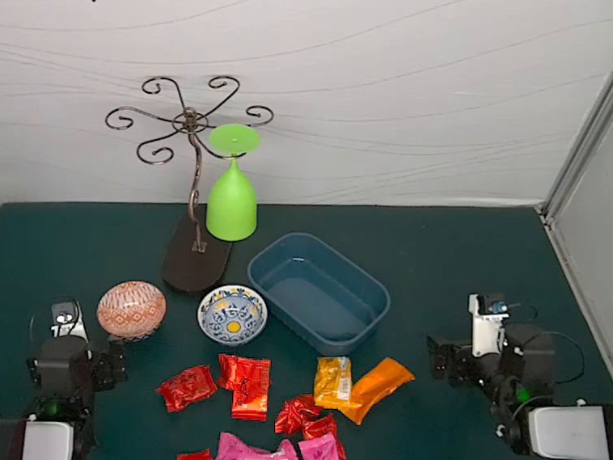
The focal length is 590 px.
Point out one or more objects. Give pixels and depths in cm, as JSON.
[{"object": "blue patterned small bowl", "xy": [227, 313], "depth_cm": 106.5}, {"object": "dark cup stand with rod", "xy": [195, 262], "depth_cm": 113.8}, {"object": "green plastic goblet", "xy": [230, 210], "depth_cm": 92.6}]
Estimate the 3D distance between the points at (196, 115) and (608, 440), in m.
0.682
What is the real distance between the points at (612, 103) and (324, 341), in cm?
66.8
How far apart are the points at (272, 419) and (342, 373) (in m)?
0.137
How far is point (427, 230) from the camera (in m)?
1.222
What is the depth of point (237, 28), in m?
0.959
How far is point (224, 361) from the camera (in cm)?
98.0
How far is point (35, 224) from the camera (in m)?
1.206
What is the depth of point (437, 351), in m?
0.890
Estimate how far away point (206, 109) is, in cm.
93.9
